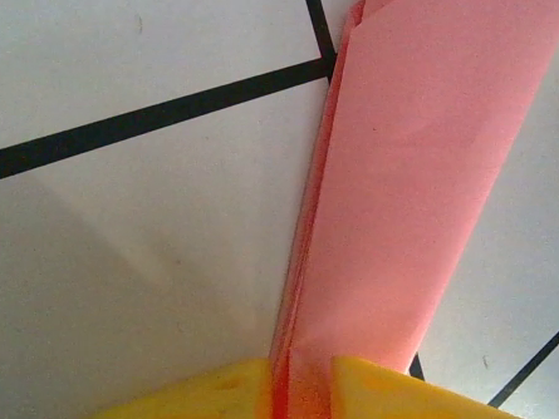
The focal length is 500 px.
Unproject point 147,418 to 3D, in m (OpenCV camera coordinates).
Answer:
(-0.018, 0.029, 0.070)

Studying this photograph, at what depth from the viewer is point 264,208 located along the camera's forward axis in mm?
94

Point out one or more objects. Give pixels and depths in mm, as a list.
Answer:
- paper plane (444, 146): 109 mm

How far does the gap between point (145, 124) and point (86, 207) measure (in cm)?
1.6

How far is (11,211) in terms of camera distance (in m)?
0.071

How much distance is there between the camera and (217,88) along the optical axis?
0.289ft

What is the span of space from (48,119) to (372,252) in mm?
63

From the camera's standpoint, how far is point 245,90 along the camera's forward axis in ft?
0.299

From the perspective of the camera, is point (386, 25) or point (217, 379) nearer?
point (217, 379)

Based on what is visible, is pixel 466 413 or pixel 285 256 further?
pixel 285 256

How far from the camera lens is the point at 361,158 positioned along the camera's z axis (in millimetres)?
99

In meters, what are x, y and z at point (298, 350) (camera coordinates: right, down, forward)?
(0.004, 0.027, 0.095)

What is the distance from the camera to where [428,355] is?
0.121 meters

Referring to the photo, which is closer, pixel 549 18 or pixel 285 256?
pixel 285 256

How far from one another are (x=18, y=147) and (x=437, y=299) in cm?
9.2

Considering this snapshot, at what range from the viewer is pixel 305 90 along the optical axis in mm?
98

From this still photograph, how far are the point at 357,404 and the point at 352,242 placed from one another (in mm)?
35

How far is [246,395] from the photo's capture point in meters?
0.075
